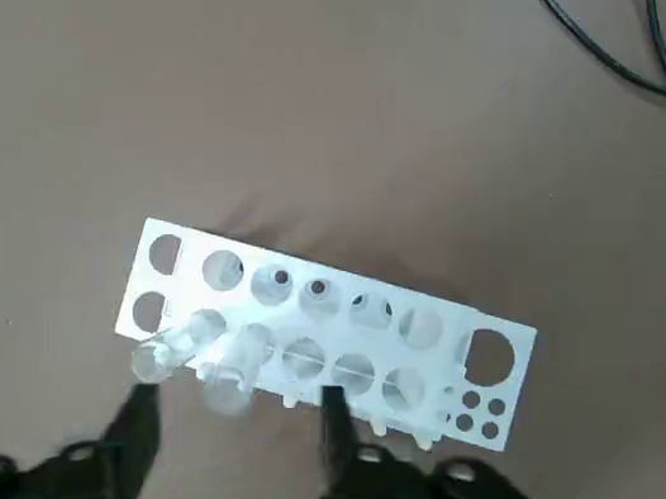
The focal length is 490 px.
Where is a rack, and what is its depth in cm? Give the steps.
Pixel: (320, 336)
Edges: (128, 285), (517, 398)
Size in pixels = √((517 − 128)² + (398 − 285)²) = 405 px
Physical size ≈ 22.1 cm
Depth = focal length × physical size / size in pixels = 490 × 22.1 / 405 = 26.7 cm
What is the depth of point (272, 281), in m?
0.284
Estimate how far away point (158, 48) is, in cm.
38.0
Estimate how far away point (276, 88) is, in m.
0.371
